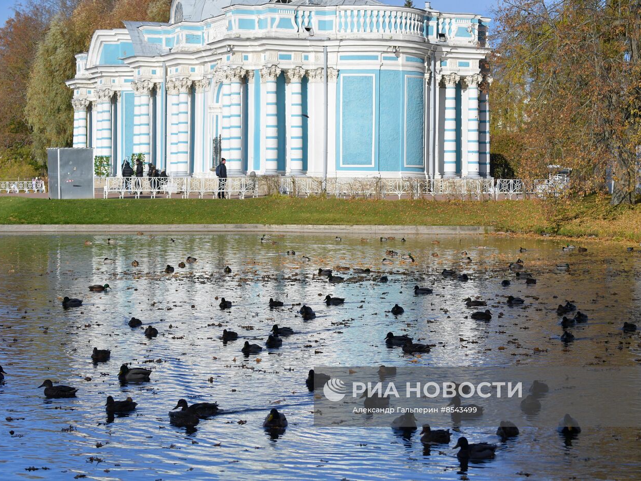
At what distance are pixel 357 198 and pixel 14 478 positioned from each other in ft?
120

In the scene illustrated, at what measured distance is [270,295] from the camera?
19353 mm

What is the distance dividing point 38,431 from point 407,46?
145 feet

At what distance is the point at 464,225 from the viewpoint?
126 ft

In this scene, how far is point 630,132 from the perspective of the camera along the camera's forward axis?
36892mm

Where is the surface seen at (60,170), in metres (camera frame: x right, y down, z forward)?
(-12.01, -3.24, 45.58)

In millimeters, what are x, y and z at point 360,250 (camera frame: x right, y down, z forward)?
(1210, 293, 29587)

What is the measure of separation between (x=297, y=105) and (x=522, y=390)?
136 ft

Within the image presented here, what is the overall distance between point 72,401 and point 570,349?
6827 mm

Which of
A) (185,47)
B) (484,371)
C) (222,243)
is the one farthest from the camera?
(185,47)

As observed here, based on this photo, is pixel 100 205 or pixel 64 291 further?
pixel 100 205

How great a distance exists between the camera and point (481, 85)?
47710 mm

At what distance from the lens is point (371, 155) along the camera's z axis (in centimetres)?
5124

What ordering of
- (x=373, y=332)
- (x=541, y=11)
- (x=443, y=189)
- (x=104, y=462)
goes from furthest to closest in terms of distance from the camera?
(x=443, y=189)
(x=541, y=11)
(x=373, y=332)
(x=104, y=462)

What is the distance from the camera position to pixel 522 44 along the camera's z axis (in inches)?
1568

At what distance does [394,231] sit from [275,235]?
15.0 ft

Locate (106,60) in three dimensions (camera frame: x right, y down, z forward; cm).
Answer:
(-1524, -1287, 7046)

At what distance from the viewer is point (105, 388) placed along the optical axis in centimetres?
1138

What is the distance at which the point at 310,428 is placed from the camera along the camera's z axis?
32.2 feet

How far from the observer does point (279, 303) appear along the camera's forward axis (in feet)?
56.5

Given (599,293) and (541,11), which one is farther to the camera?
(541,11)

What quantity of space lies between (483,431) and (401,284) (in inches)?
443

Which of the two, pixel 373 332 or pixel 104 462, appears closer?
pixel 104 462
